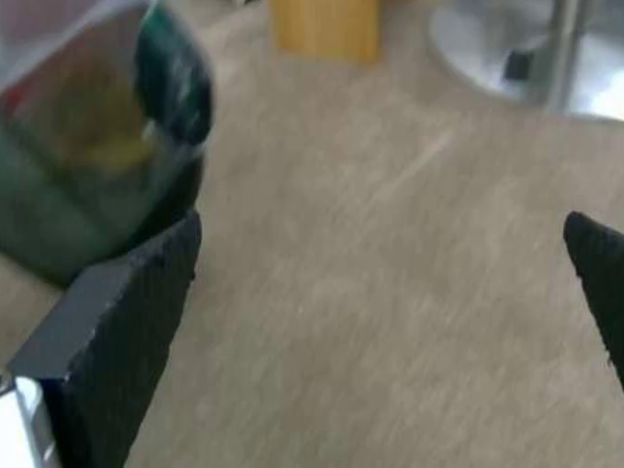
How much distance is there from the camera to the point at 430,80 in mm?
795

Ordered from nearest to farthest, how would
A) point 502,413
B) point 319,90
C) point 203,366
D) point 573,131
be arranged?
point 502,413 < point 203,366 < point 573,131 < point 319,90

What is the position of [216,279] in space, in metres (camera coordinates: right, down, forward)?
(-0.115, 0.041, 0.556)

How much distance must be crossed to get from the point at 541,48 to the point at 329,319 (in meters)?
0.625

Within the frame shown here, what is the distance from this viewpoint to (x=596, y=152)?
620mm

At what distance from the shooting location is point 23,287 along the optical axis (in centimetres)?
58.4

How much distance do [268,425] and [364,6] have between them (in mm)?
608

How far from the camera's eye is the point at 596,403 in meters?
0.396

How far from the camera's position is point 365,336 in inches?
18.71

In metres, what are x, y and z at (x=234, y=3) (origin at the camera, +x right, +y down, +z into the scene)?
(-0.183, -0.417, 1.089)

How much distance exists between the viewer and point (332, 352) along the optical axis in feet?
1.532

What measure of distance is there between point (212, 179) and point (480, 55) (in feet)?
1.730

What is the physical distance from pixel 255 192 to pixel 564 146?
462mm

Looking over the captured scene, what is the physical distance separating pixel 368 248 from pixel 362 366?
0.460ft

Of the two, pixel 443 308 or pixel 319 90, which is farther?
pixel 319 90

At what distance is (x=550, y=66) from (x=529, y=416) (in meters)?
0.570

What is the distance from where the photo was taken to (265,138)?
73.2 centimetres

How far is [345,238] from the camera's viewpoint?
577 millimetres

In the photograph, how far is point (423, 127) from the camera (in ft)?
2.328

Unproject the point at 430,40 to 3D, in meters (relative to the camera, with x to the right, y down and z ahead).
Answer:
(0.243, -0.296, 0.892)

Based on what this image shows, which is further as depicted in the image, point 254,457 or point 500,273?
point 500,273

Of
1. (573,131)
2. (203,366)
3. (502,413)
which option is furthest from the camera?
(573,131)

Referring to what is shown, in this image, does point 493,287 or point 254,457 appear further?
point 493,287
